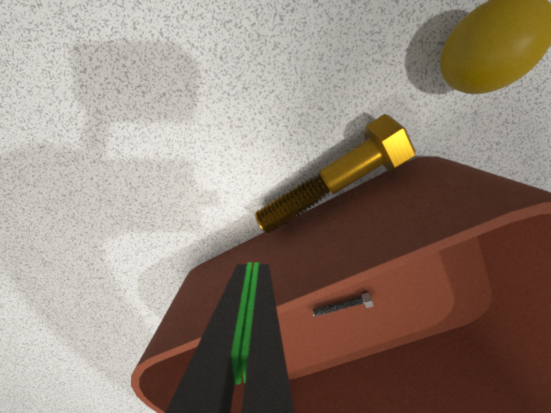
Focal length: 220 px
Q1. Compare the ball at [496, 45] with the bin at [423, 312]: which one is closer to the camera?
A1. The ball is the nearer one.

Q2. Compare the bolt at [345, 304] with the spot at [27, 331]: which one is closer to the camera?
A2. The bolt at [345, 304] is the nearer one.

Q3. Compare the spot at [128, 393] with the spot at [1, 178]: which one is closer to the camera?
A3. The spot at [1, 178] is the nearer one.

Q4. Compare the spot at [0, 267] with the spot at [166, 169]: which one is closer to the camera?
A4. The spot at [166, 169] is the nearer one.

